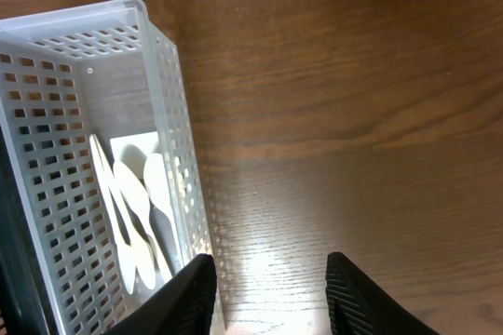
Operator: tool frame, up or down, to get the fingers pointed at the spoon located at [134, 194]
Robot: In the end effector's frame, the vertical direction toward the spoon located at [134, 194] is down.
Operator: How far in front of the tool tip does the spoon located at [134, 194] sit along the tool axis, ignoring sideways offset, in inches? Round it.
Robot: Around 8 in to go.
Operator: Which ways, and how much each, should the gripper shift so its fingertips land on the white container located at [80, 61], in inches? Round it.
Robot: The move is 7 in to the left, 2 in up and 9 in forward.
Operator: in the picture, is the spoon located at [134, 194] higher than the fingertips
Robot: Yes.
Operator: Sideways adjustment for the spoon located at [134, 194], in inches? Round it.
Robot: Close to 5 in to the left.
